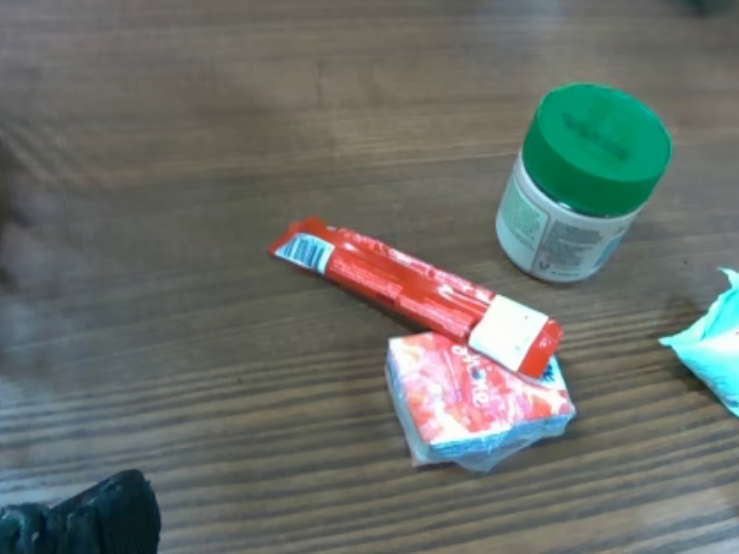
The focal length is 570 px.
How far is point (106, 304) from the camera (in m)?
0.264
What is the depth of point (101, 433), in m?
0.234
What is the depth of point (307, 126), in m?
0.349
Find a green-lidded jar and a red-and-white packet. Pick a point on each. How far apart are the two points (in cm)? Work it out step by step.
Green-lidded jar: pixel (597, 152), depth ≈ 25.5 cm
Red-and-white packet: pixel (482, 320), depth ≈ 25.1 cm
Gap in the image plane ≈ 9.0 cm
Depth gap = 25.5 − 25.1 = 0.4 cm
Distance = √(gap in the image plane² + depth gap²) = √(9.0² + 0.4²) = 9.0 cm
